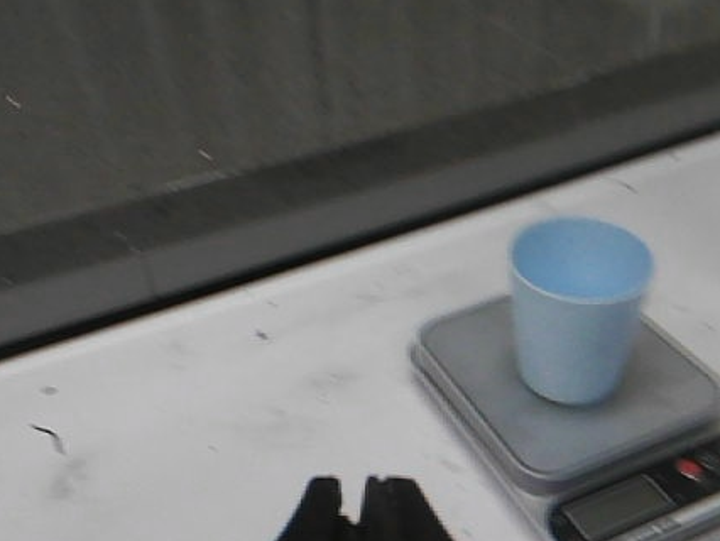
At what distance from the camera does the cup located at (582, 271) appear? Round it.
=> Somewhere near 0.47 m.
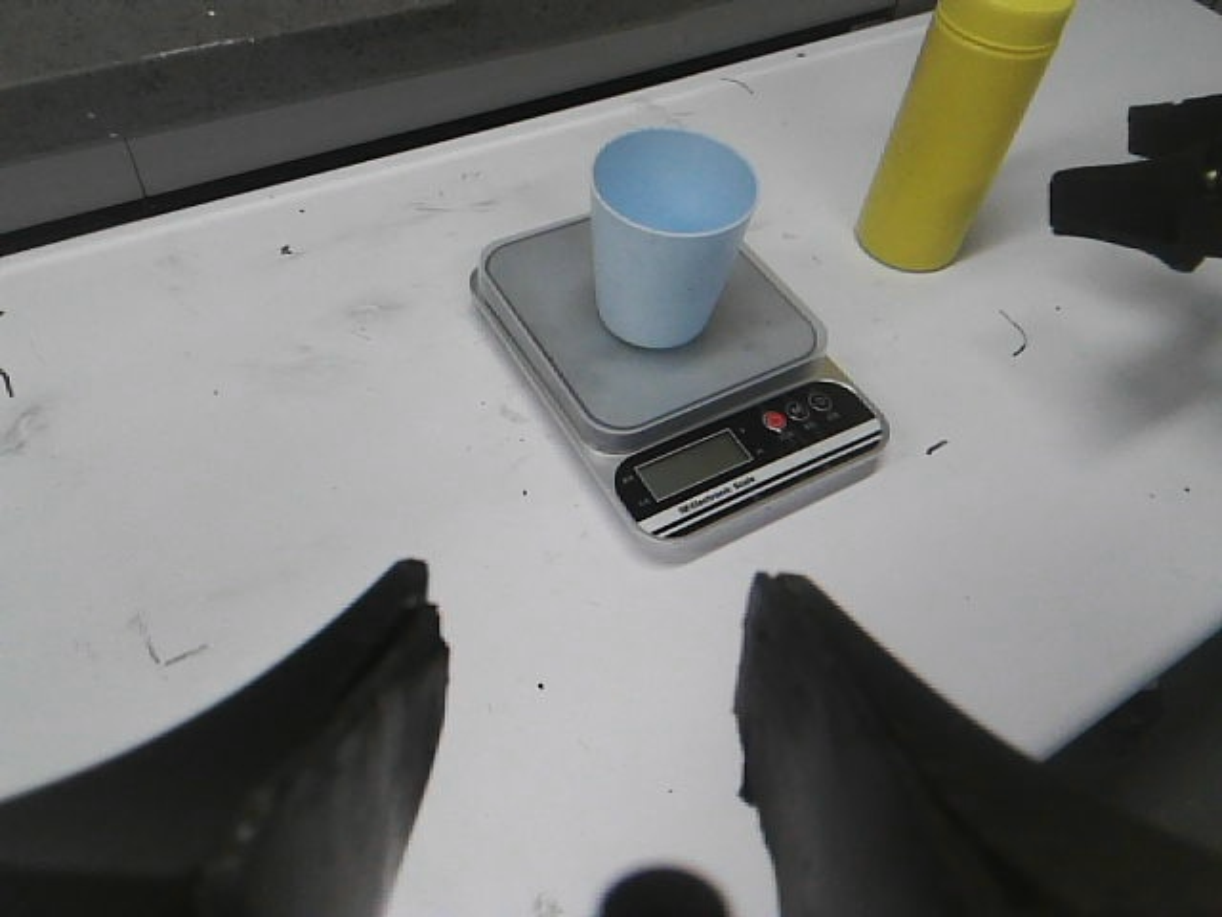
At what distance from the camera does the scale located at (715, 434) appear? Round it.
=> Somewhere near 0.45 m.
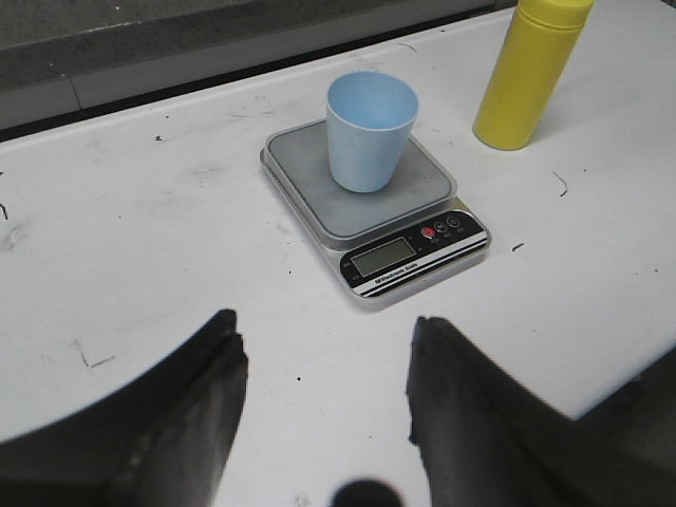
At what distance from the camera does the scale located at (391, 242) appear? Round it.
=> Somewhere near 0.45 m.
